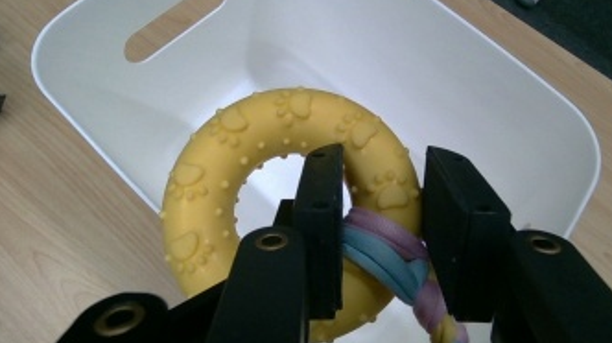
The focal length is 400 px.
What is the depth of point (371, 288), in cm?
9.7
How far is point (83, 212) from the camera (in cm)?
30.4
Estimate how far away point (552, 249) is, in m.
0.070
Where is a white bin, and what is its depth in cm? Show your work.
Location: (552, 111)
Endpoints: (33, 63), (561, 96)
Size in pixels = √((561 - 33)² + (96 - 63)²) = 529 px
Actual size ≈ 26.3 cm
Depth = focal length · actual size / size in pixels = 400 · 26.3 / 529 = 19.9 cm
